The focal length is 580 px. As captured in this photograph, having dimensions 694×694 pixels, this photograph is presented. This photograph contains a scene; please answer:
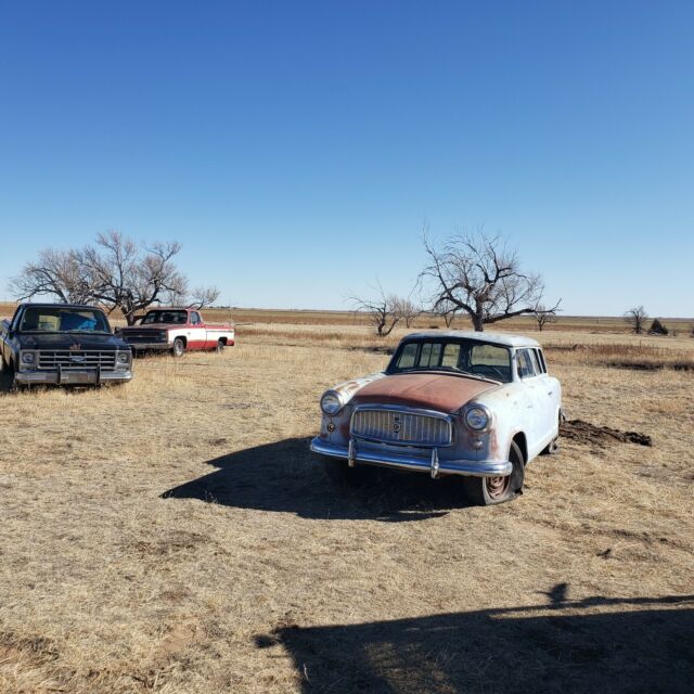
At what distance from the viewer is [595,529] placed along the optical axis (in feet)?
17.0

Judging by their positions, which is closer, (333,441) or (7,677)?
(7,677)

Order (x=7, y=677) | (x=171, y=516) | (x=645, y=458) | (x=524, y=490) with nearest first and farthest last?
(x=7, y=677) → (x=171, y=516) → (x=524, y=490) → (x=645, y=458)

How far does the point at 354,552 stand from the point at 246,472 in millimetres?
2627

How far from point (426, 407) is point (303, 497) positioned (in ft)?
5.40

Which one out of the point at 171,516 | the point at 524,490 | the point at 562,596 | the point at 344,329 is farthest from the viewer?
the point at 344,329

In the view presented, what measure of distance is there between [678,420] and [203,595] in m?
9.97

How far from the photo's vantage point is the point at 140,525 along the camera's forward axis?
501cm

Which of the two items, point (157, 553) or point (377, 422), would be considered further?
point (377, 422)

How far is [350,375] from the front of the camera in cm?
1705

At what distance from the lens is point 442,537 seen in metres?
4.91

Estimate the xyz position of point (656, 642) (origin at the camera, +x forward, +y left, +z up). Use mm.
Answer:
(3379, -1789, -1708)

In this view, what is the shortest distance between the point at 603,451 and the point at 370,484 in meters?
3.85

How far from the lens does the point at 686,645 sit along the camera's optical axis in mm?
3361

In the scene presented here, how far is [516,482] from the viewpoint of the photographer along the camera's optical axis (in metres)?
5.98

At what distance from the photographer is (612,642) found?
3.38m

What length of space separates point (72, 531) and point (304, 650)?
8.57ft

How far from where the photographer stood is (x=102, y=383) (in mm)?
12188

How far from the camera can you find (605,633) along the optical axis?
3.47 meters

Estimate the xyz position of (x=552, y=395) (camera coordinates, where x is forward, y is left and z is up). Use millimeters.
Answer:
(7359, -2586, -607)

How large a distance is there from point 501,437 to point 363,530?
1535 millimetres

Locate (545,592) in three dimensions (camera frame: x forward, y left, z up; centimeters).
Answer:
(396, -135, -166)

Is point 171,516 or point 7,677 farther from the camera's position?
point 171,516
